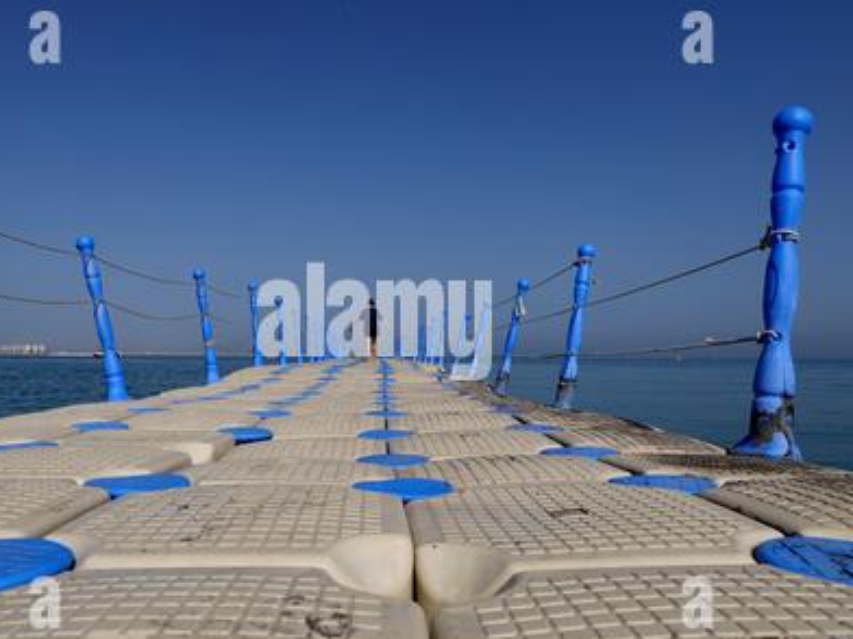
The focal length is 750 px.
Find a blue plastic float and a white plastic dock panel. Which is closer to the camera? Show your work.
Blue plastic float: at (669, 483), depth ≈ 138.4 cm
White plastic dock panel: at (564, 535), depth ≈ 102.9 cm
Compare the depths: 102.9 < 138.4
Closer: white plastic dock panel
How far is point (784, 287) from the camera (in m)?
1.884
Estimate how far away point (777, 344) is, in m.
1.898
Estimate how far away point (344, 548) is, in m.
0.983
